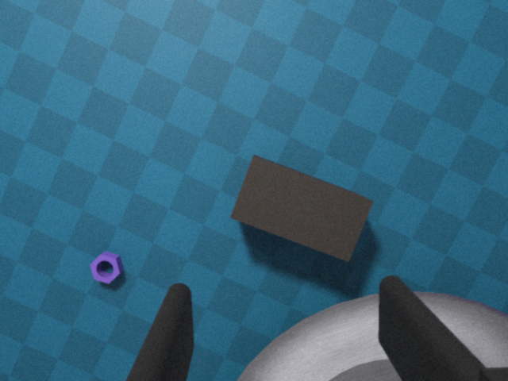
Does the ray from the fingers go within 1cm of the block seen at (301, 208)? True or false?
False.
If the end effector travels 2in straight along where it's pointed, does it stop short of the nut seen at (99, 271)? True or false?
True.
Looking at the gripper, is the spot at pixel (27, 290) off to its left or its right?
Left.
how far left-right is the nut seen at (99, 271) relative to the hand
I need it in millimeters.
Left by 84mm.
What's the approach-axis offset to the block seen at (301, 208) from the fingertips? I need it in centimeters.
5.0cm.
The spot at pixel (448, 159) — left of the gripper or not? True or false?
False.
